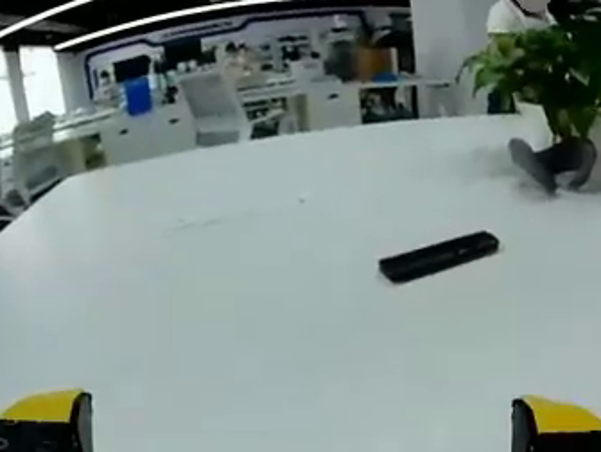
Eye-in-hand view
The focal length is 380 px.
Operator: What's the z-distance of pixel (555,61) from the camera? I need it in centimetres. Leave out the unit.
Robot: 51.6
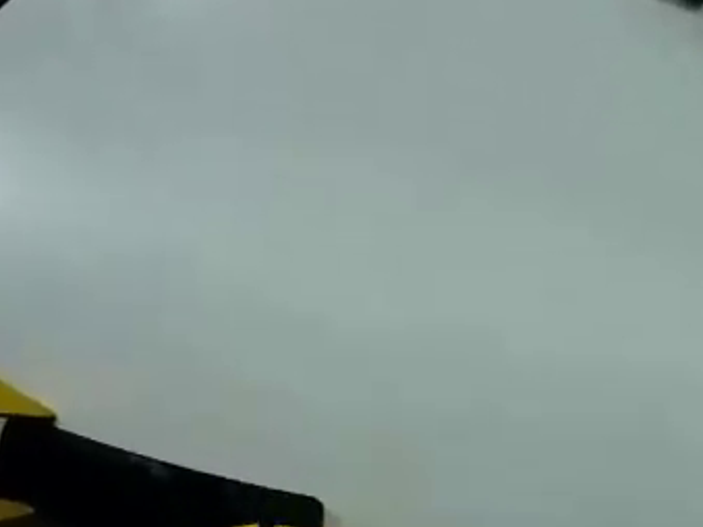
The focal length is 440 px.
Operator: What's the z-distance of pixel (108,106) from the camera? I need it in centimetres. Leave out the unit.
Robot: 25.7
